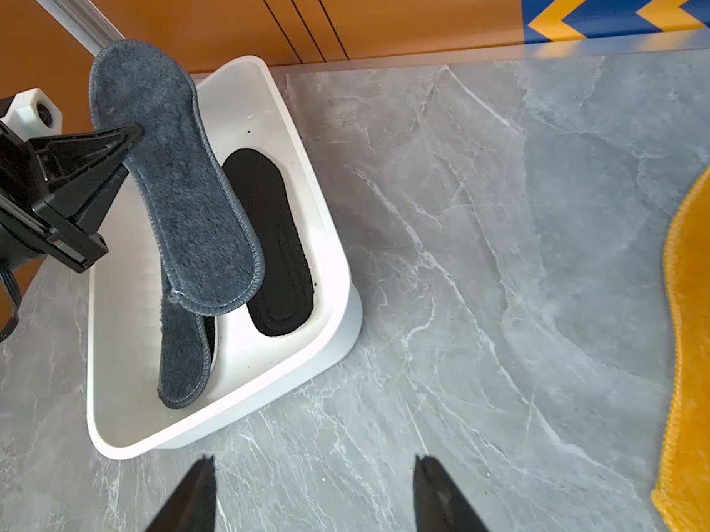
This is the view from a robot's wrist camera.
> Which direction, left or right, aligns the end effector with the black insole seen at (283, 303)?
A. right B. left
B
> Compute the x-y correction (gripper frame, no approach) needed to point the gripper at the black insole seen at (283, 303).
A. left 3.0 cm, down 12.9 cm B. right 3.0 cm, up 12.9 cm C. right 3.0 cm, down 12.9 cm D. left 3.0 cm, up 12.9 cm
A
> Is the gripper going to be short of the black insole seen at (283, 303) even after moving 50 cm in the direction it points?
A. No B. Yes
A
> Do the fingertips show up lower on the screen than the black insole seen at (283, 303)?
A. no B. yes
B
